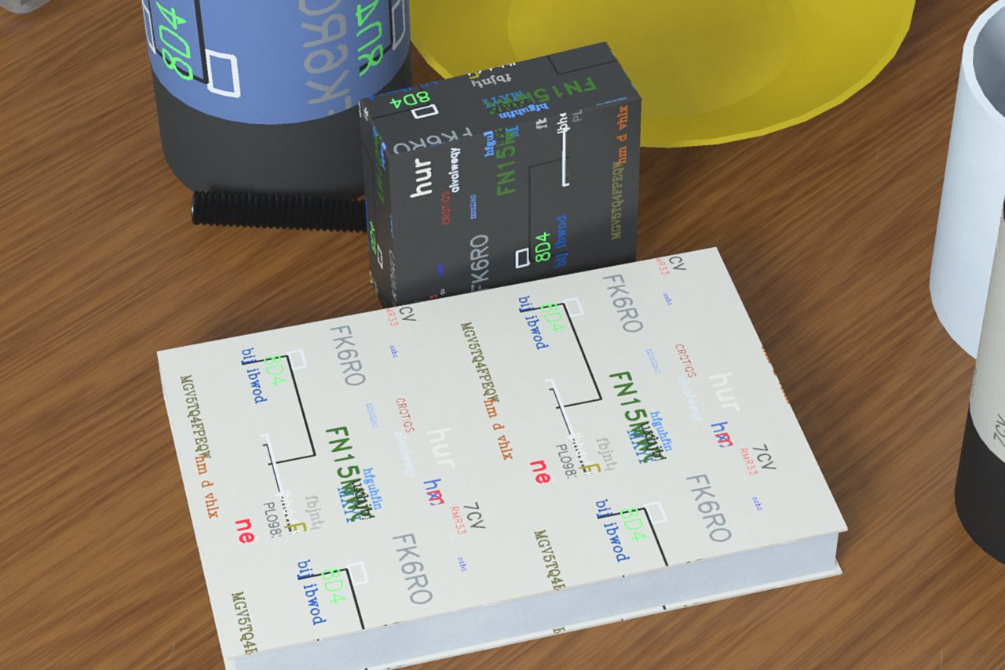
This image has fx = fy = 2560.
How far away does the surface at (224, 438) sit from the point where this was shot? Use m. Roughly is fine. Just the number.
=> 0.76
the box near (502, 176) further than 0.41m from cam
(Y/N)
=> Y.
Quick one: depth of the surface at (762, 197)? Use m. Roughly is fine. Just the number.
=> 0.86
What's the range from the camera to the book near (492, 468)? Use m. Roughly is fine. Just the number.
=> 0.75
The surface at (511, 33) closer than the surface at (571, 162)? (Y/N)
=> N.
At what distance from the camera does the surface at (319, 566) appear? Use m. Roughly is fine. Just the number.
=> 0.72
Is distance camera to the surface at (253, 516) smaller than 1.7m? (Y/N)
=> Y.
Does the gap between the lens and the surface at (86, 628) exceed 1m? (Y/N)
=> N.
